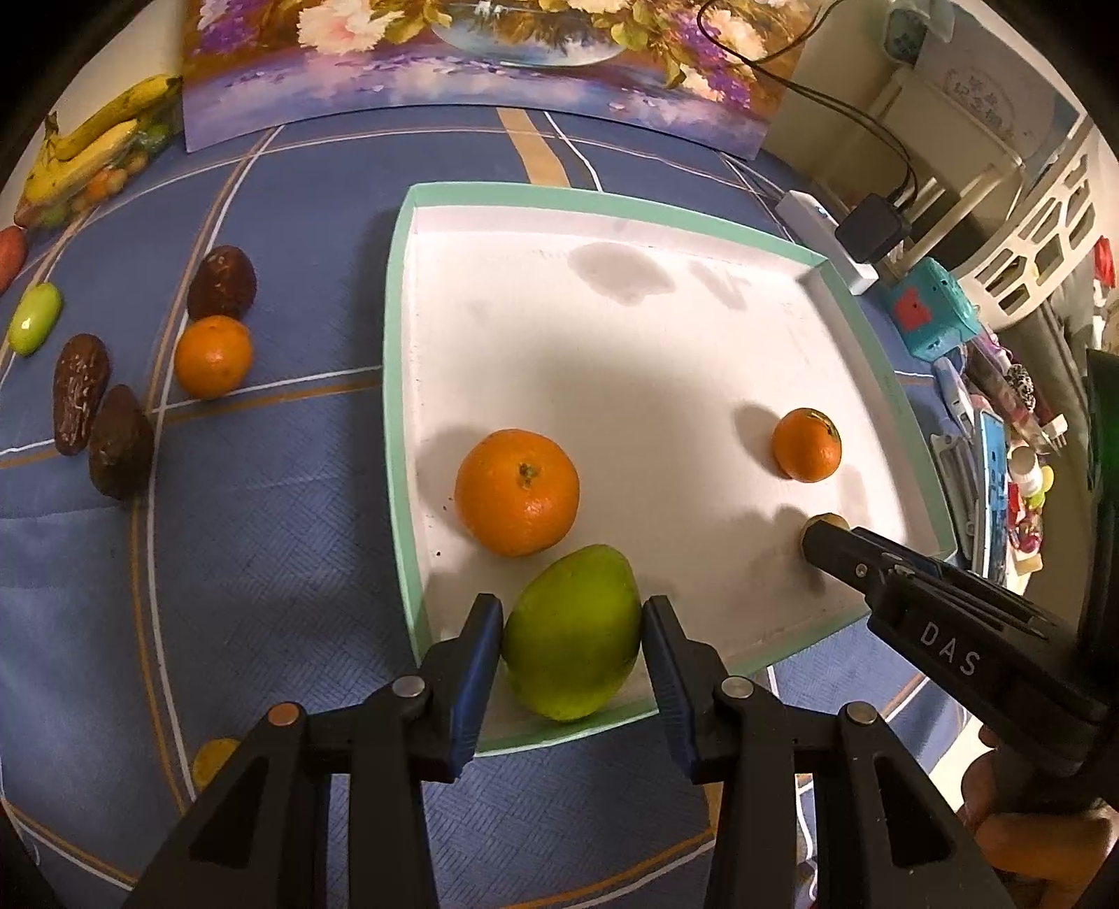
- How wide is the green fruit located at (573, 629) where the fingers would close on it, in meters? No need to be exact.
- 0.04 meters
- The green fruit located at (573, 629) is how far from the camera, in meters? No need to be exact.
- 0.11 meters
